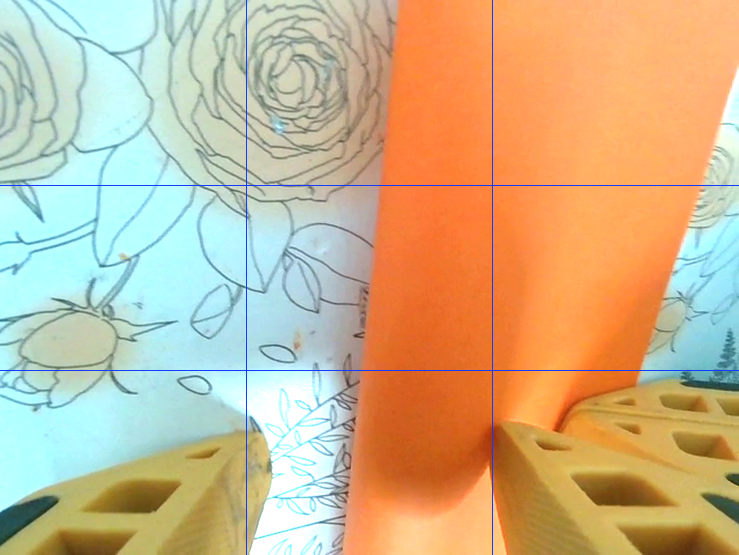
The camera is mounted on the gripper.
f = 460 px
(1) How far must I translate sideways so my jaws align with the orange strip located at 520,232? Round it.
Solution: Approximately 3 centimeters right.
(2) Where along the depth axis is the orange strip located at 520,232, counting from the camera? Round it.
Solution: Roughly 9 centimeters.
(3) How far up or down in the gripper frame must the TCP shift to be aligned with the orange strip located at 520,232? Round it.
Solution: Roughly 4 centimeters up.
